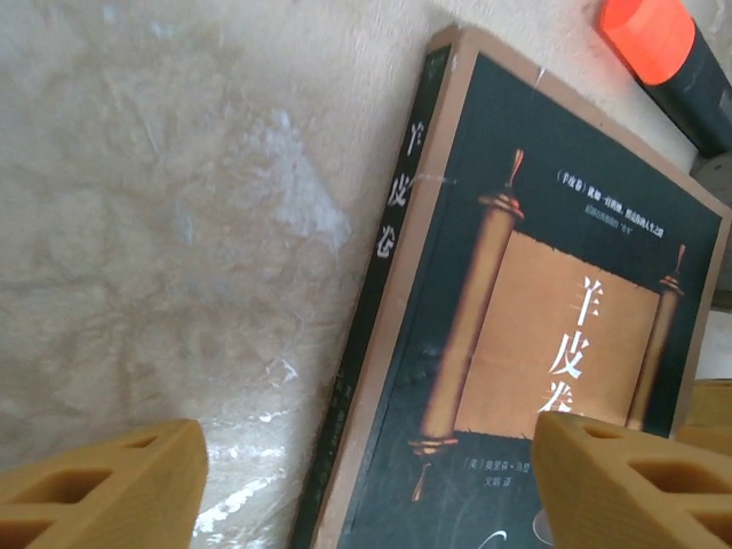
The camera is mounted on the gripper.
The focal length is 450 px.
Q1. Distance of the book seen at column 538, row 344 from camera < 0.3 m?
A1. yes

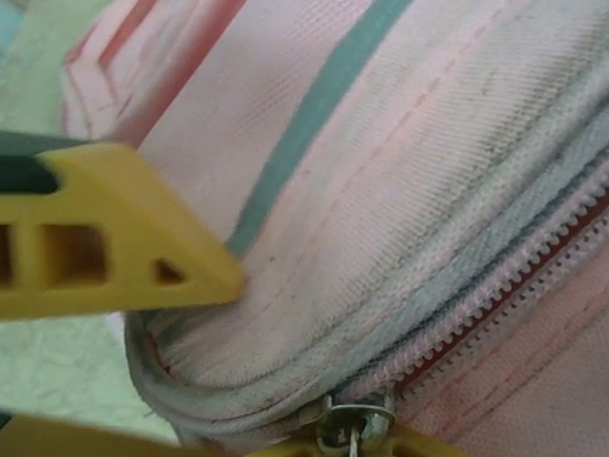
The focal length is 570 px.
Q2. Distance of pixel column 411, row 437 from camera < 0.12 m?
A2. yes

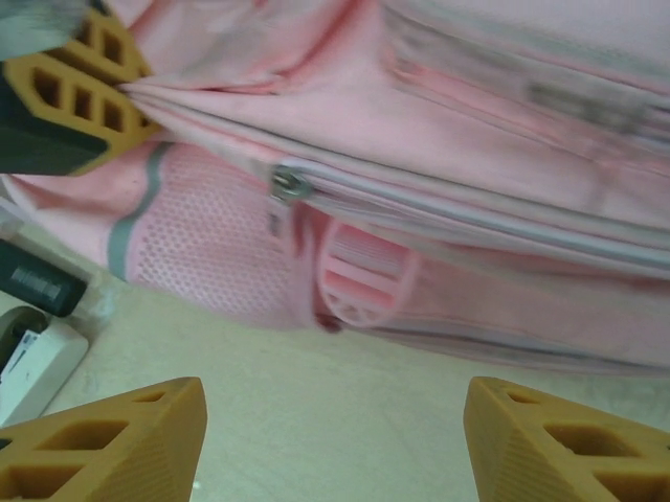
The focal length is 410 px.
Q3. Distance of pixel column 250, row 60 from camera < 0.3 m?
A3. yes

